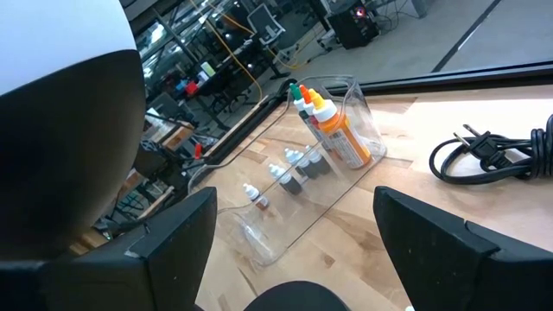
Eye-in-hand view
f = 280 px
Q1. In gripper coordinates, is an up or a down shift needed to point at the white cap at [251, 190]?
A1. Down

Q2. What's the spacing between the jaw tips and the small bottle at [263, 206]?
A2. 275 millimeters

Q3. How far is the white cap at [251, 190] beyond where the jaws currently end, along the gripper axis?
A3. 291 millimeters

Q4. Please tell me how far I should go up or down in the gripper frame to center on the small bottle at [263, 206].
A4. Down: 142 millimeters

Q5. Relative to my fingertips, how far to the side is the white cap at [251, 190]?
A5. Left: 49 millimeters

